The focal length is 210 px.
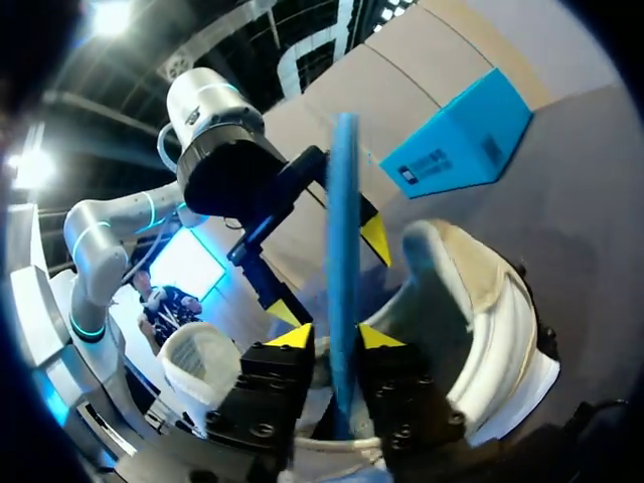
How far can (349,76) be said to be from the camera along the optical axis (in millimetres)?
1452

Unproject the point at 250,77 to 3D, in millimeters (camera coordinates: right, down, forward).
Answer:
(-1964, -3857, 3368)

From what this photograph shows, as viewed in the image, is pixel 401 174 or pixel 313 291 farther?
pixel 313 291

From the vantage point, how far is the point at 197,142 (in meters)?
0.102

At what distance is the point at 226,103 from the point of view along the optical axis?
0.517ft

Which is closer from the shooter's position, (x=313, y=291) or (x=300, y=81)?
(x=313, y=291)

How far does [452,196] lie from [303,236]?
139.3 centimetres

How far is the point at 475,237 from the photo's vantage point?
0.226m

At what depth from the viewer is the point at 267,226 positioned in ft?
0.590

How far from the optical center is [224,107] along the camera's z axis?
0.154 m

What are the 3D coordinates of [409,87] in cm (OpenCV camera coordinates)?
(64.8, -143.1, 140.9)

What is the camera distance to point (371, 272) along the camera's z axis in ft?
1.392

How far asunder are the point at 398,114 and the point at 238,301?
2275 millimetres

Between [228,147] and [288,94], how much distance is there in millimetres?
6442

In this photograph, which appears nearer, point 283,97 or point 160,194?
point 160,194

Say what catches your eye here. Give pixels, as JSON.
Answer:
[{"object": "insole", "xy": [346, 252]}]

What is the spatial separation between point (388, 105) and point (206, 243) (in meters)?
2.104

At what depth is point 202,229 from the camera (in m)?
1.760
